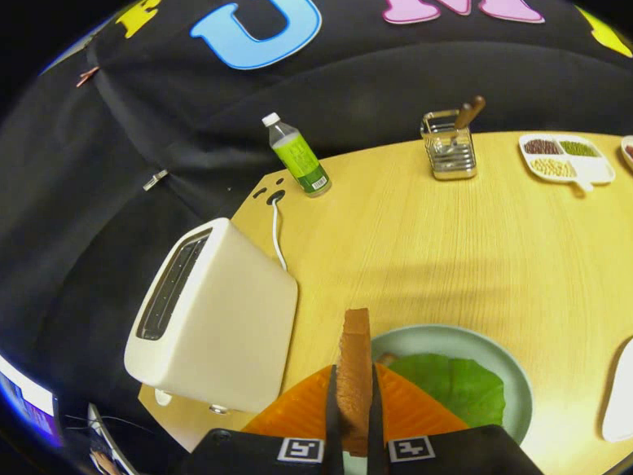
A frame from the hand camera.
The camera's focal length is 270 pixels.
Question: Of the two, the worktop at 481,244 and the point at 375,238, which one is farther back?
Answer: The point at 375,238

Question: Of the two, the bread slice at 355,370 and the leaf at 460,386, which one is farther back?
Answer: The leaf

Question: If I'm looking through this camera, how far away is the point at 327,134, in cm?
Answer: Approximately 66.4 cm

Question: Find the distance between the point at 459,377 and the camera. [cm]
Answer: Approximately 16.1 cm

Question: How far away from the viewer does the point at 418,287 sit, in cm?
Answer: Approximately 28.9 cm

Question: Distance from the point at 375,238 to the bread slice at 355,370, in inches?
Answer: Approximately 11.5 in

